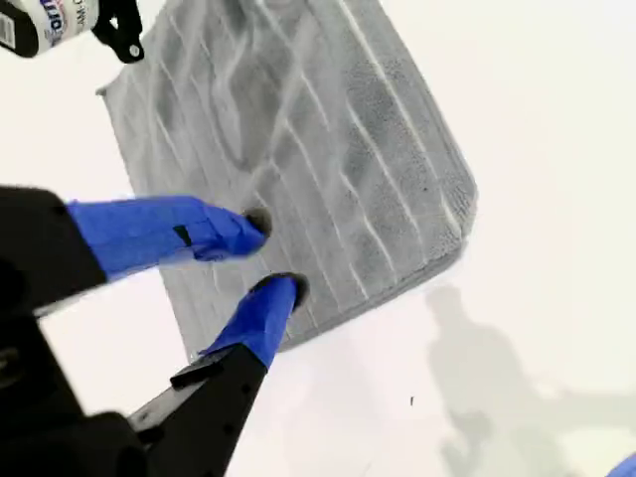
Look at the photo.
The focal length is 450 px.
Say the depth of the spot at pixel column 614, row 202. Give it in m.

~0.200 m

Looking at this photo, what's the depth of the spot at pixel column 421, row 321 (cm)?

~27.1 cm

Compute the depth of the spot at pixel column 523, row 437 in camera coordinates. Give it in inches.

~9.5 in

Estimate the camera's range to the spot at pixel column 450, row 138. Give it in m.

~0.243 m

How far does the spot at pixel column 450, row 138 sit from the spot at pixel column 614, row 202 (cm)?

~8.3 cm

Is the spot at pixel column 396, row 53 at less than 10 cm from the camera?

no

